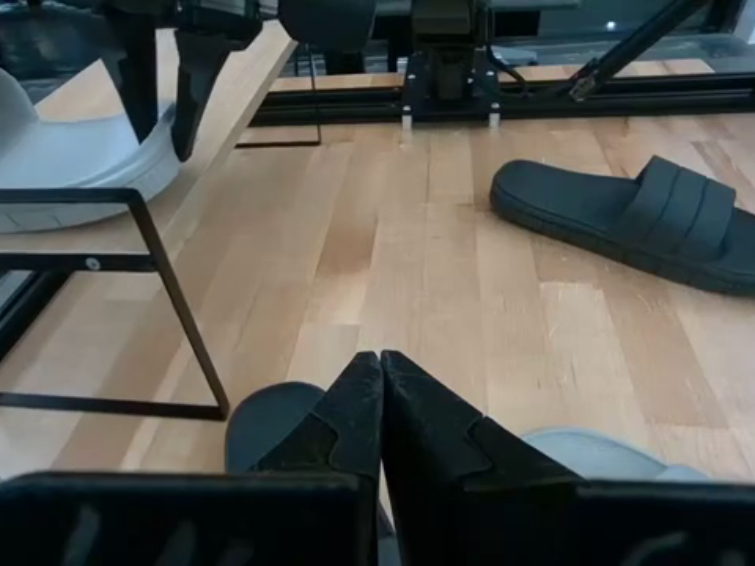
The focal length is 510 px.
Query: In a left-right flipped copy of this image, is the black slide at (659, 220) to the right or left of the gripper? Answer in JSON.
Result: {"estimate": "left"}
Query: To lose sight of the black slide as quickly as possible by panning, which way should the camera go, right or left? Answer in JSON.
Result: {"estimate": "left"}
